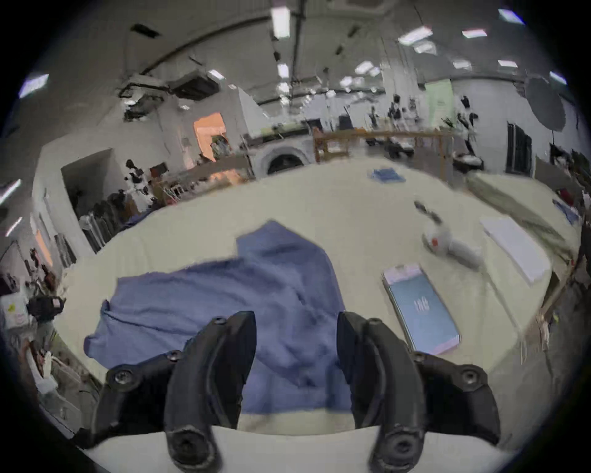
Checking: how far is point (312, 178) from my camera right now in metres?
0.825
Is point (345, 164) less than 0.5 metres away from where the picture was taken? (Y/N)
N
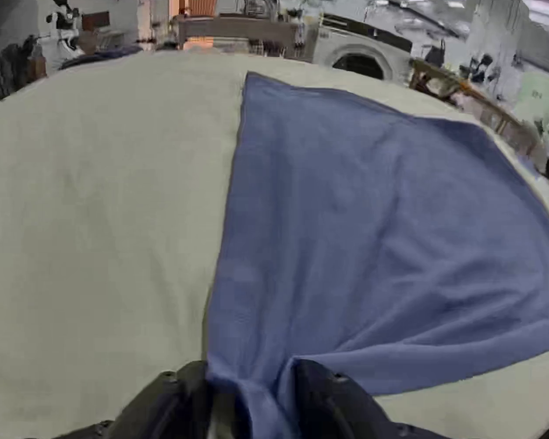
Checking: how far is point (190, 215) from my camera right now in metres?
0.168
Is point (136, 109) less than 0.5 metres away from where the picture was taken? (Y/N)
Y
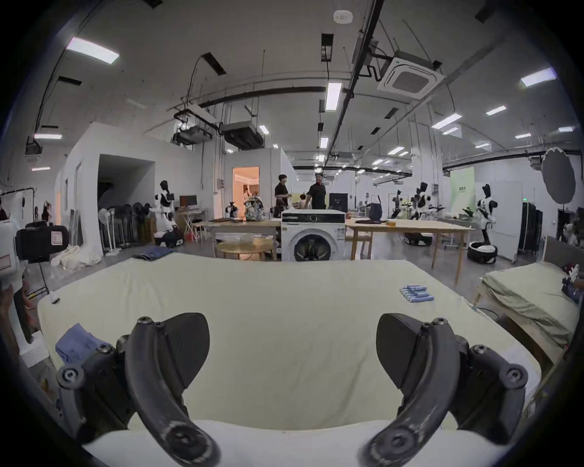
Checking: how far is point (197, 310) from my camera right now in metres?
0.541
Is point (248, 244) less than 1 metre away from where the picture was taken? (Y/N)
N
